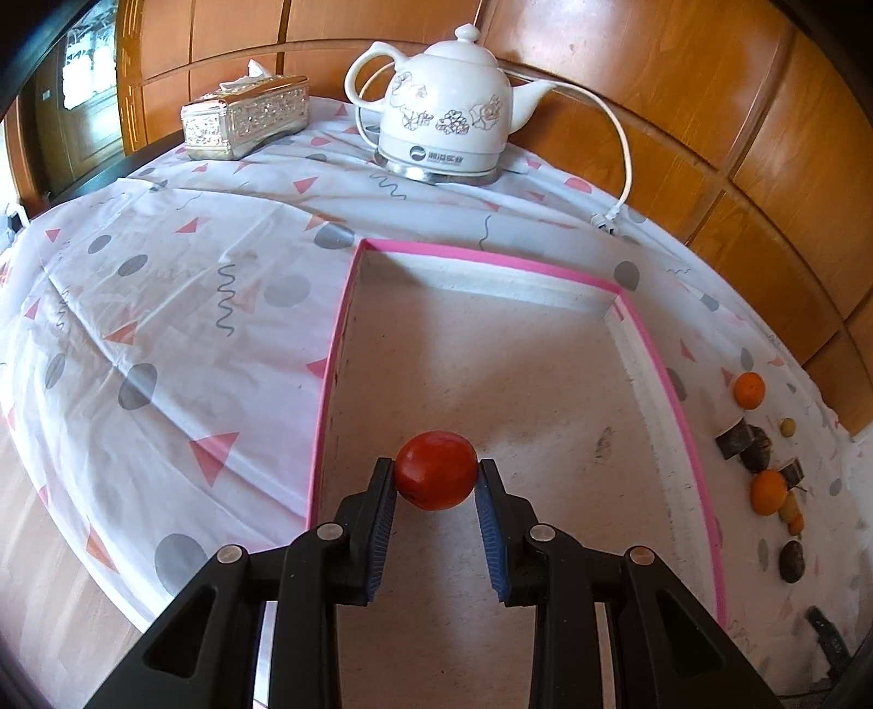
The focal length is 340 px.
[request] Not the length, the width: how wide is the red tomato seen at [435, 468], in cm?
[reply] The red tomato seen at [435, 468]: about 2.9 cm.
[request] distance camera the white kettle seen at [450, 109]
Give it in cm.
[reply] About 24.9 cm from the camera.
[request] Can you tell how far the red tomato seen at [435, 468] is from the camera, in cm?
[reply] Approximately 10.8 cm.
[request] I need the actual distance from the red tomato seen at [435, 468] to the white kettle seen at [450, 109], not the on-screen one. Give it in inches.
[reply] 12.9 in or so.
